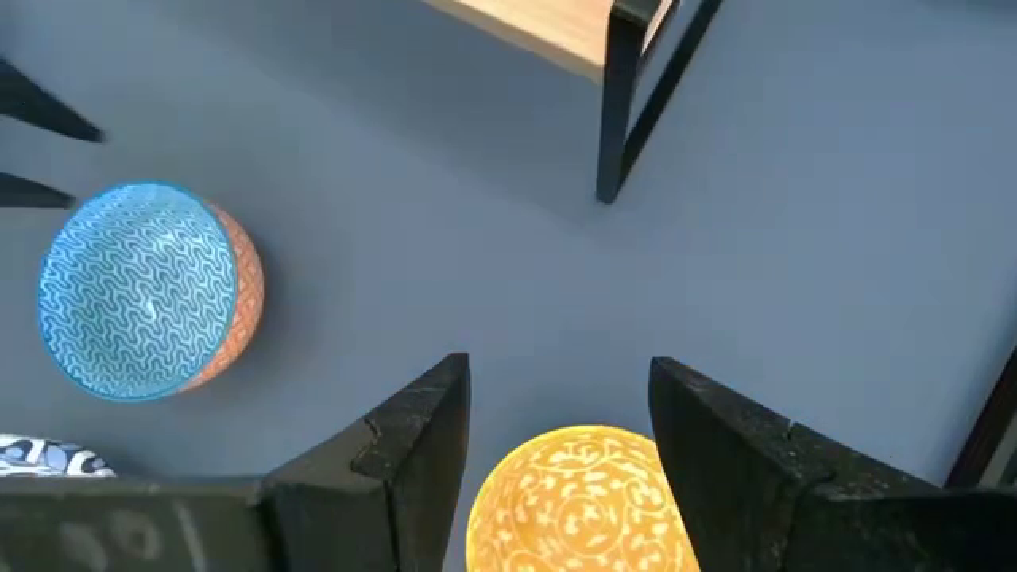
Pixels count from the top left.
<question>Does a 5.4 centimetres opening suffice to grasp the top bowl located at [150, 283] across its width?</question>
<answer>No</answer>
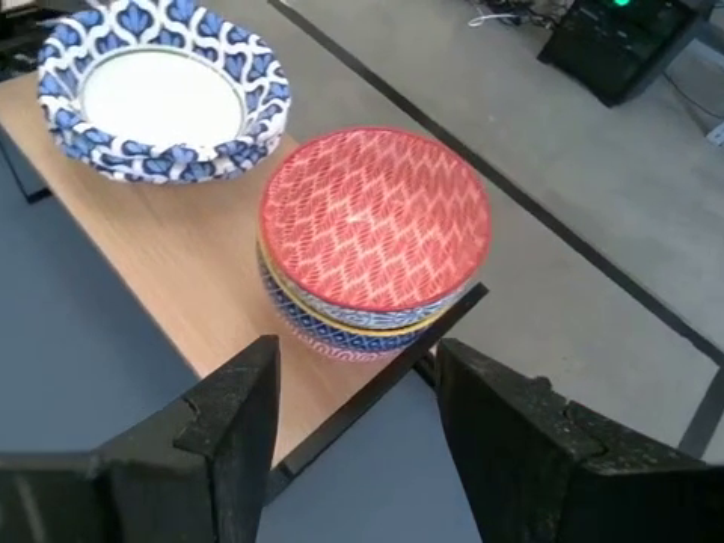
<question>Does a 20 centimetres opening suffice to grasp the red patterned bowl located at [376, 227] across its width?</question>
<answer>Yes</answer>
